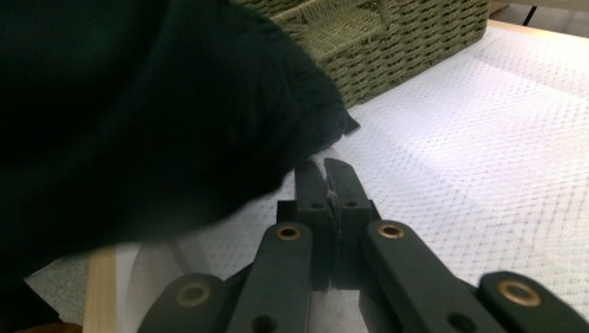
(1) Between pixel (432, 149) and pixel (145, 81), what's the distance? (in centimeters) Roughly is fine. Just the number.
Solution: 24
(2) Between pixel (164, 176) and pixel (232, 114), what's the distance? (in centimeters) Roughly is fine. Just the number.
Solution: 3
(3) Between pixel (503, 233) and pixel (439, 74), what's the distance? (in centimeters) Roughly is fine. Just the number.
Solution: 20
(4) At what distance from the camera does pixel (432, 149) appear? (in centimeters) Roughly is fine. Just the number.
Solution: 26
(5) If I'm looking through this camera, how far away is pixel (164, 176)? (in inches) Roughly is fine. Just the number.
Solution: 4
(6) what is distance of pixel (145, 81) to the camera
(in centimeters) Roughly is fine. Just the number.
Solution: 8
